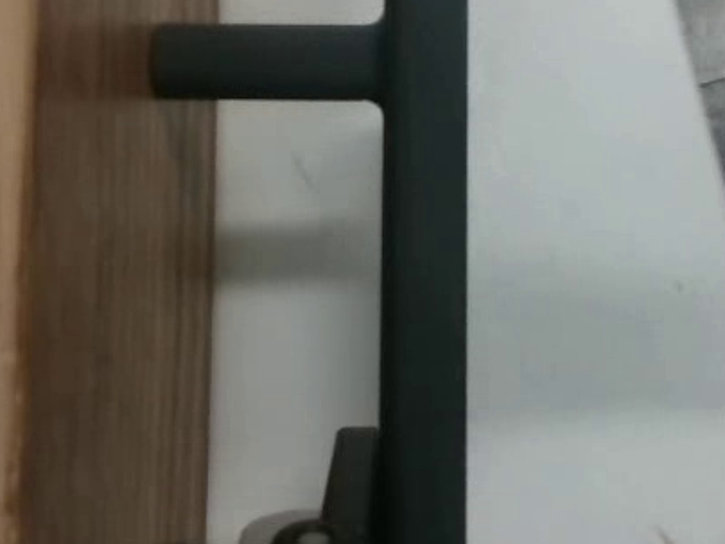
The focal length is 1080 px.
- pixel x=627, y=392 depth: 24.2 cm.
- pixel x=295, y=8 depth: 26.6 cm.
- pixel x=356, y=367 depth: 25.7 cm.
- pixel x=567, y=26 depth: 25.5 cm.
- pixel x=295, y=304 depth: 26.1 cm.
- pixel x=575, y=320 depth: 24.6 cm.
